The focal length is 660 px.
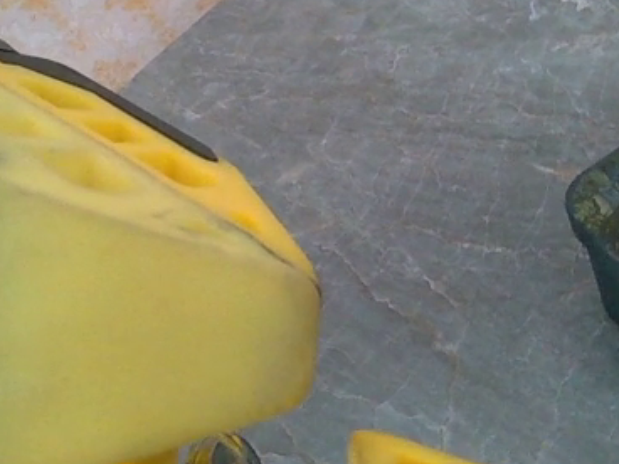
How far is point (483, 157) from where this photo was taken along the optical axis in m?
0.348

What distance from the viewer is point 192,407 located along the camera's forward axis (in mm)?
65

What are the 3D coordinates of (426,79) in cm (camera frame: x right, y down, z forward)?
(7.0, -9.2, 40.1)

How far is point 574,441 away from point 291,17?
14.55 inches

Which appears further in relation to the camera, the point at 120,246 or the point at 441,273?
the point at 441,273

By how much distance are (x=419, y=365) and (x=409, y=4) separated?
263 millimetres

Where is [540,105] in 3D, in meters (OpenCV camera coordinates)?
(0.121, -0.067, 0.351)

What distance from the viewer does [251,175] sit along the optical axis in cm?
42.4

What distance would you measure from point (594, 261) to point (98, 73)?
52.6 centimetres

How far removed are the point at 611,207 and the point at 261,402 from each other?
183 mm

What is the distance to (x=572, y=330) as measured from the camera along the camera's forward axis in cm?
27.8

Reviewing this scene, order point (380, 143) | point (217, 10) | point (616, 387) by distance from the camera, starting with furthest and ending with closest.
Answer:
point (217, 10) > point (380, 143) > point (616, 387)

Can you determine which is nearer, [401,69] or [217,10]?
[401,69]

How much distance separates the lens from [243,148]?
44.3cm

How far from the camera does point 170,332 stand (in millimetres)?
63

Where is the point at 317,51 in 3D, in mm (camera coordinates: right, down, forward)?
(5, -129, 467)

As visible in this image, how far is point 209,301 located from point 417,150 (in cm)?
31.9

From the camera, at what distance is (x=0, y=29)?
1.854 ft

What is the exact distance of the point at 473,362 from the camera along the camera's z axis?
290 millimetres

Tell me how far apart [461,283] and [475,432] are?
0.071 meters

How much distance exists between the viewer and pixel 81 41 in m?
0.607

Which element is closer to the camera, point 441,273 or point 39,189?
point 39,189

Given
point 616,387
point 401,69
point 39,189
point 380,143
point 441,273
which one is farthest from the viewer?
point 401,69
